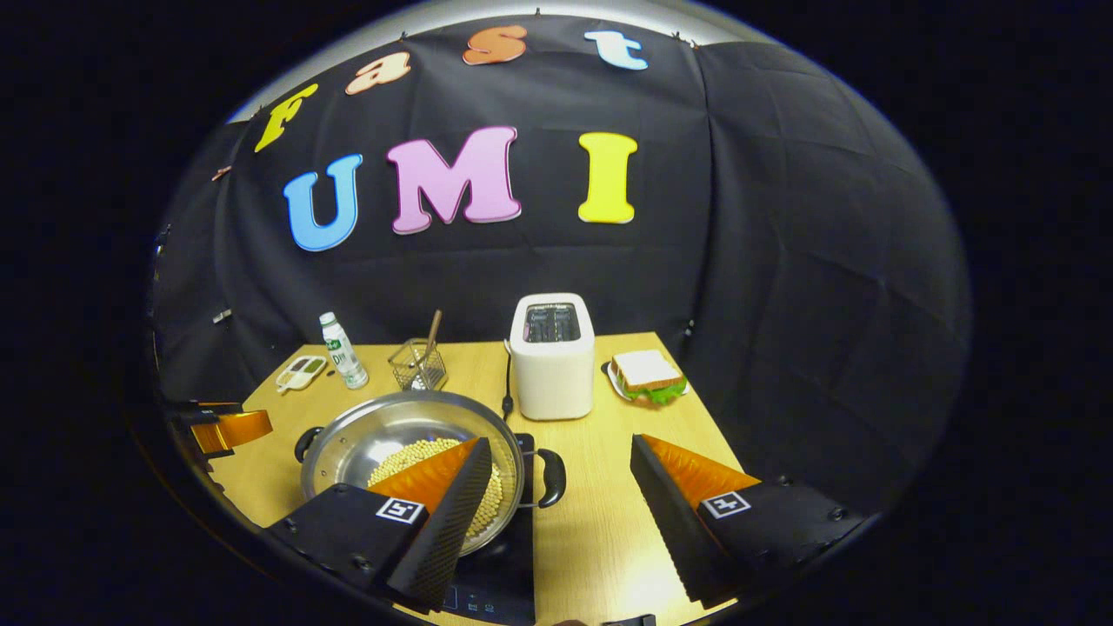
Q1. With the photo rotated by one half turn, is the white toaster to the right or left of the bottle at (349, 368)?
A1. left

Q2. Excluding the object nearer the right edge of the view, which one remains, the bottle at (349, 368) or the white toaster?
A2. the bottle

